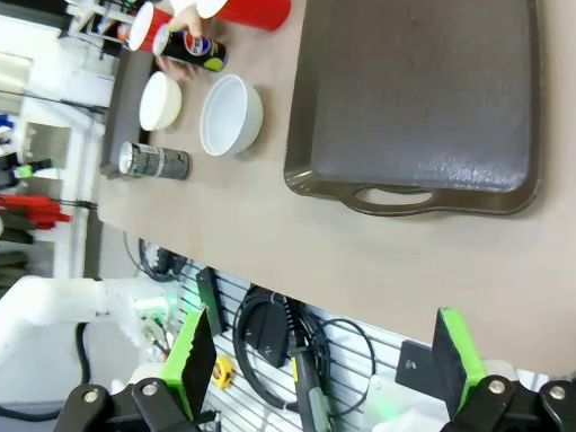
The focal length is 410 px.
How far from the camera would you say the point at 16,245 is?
3.411 meters

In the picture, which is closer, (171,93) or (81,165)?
(171,93)

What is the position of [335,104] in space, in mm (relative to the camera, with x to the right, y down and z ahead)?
(53, -127, 452)

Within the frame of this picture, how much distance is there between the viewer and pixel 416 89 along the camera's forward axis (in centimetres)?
37.4

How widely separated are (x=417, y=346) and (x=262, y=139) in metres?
0.347

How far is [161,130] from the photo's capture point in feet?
2.627

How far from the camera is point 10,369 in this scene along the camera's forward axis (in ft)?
10.902

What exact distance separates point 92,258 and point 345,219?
4.165 meters

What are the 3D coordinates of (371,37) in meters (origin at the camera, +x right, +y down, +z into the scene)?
(0.091, -0.199, 0.420)

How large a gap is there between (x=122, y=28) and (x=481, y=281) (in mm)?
3279

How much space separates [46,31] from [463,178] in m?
4.052

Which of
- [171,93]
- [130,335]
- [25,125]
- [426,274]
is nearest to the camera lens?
[426,274]

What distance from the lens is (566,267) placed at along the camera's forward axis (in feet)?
0.864

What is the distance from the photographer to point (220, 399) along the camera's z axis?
84.9 centimetres

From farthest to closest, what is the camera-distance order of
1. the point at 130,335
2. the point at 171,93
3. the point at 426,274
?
the point at 130,335
the point at 171,93
the point at 426,274

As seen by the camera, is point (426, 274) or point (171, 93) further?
point (171, 93)

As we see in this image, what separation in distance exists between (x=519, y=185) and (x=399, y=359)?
0.316 m

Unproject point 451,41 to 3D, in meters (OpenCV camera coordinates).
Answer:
(0.155, -0.168, 0.346)

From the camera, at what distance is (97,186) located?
12.635 feet

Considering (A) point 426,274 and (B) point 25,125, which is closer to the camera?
(A) point 426,274

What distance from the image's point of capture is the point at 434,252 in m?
0.352

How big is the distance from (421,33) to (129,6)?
2808 mm

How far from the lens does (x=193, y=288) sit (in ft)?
3.084
